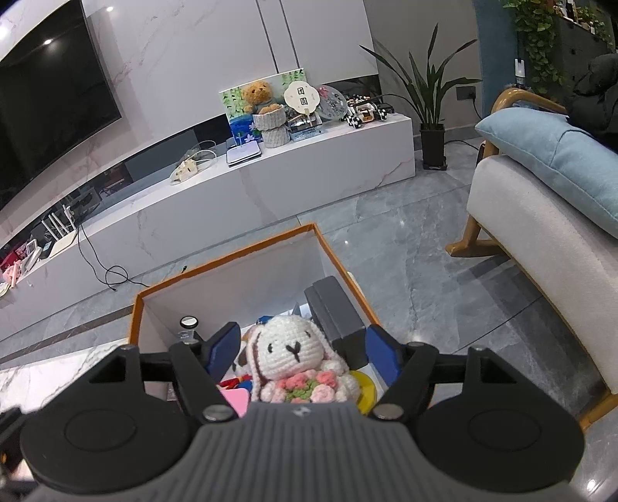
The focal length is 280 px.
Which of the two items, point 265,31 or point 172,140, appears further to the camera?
point 172,140

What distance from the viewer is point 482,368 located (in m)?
0.076

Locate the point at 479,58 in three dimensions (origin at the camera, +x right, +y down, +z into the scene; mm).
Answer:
(1057, -1220, 1178)

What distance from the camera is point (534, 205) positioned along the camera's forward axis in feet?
1.346

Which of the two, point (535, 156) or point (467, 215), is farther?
point (467, 215)

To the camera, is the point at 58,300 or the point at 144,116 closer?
the point at 144,116

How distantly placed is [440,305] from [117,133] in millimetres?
1482

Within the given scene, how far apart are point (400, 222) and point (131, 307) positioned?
1.182 meters

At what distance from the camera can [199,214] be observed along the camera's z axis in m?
1.157

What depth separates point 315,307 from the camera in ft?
0.878

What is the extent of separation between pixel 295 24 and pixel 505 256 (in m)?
1.271

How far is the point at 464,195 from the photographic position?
112.2 cm

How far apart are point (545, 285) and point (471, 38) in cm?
157.8

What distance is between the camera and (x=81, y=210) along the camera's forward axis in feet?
3.792

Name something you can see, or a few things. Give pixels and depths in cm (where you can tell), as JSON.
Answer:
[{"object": "pink wallet", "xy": [236, 400]}, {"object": "white marble TV bench", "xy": [270, 182], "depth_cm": 116.0}, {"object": "silver cap", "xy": [188, 324], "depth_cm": 32.9}, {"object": "orange-rimmed white box", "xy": [228, 263], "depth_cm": 29.5}, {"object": "grey case", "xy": [336, 317], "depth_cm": 25.3}, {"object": "blue cushion", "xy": [549, 162]}]

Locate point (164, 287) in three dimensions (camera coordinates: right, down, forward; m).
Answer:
(-0.151, 0.029, 0.286)

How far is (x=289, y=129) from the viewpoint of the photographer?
1150mm

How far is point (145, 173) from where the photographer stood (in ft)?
4.086
